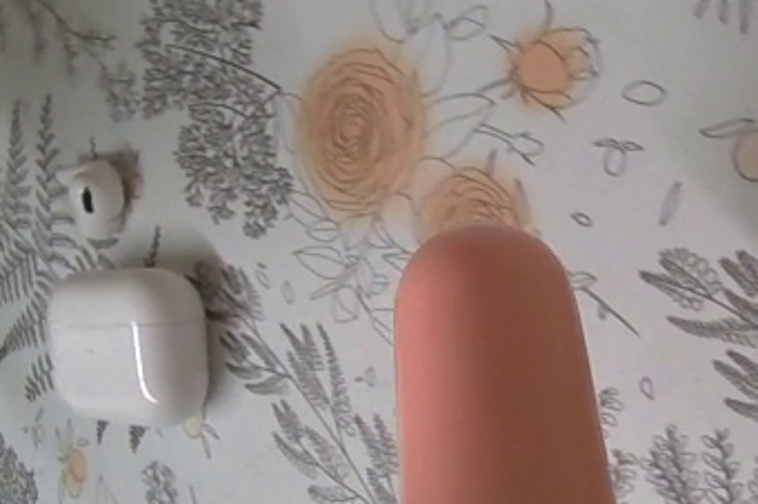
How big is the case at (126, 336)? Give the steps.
Real size ≈ 4.3 cm
Edge pixels: (126, 269), (126, 422)
Apparent size = 422 - 269 = 153 px
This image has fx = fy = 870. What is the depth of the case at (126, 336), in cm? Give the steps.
Distance from the camera = focal length × real size / apparent size = 870 × 4.3 / 153 = 24.5 cm
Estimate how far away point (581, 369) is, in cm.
9.1
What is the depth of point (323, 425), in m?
0.223
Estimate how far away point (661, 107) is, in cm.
16.5
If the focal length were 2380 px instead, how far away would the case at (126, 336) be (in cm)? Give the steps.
Distance from the camera = focal length × real size / apparent size = 2380 × 4.3 / 153 = 66.9 cm
